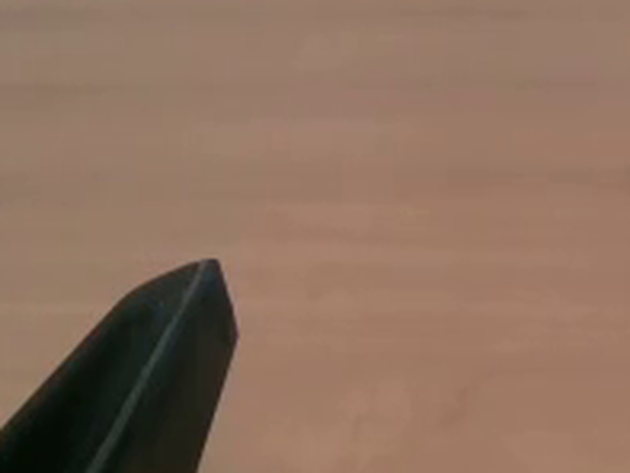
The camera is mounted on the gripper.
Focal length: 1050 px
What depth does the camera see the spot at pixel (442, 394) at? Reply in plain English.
About 0.439 metres.
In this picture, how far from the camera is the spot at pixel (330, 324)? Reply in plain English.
The depth is 0.486 metres.
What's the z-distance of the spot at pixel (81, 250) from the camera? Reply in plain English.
Looks like 0.563 metres.
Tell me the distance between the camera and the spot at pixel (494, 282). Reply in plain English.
0.493 metres, roughly.
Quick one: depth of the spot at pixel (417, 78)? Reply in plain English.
0.663 metres.
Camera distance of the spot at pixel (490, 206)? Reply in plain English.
Estimated at 0.542 metres.
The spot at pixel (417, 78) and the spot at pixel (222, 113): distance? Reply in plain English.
Approximately 0.120 metres.
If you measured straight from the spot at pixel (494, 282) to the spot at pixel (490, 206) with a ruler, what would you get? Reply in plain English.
Just about 0.062 metres.
